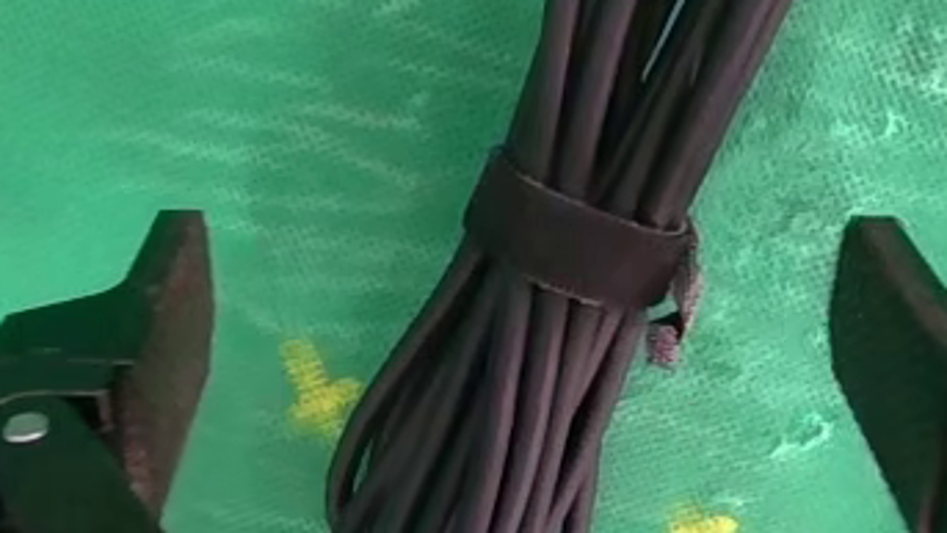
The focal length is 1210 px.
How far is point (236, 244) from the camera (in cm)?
17.8
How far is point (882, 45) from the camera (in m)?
0.171
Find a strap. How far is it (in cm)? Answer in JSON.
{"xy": [578, 241], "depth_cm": 14.6}
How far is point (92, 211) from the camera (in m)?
0.177
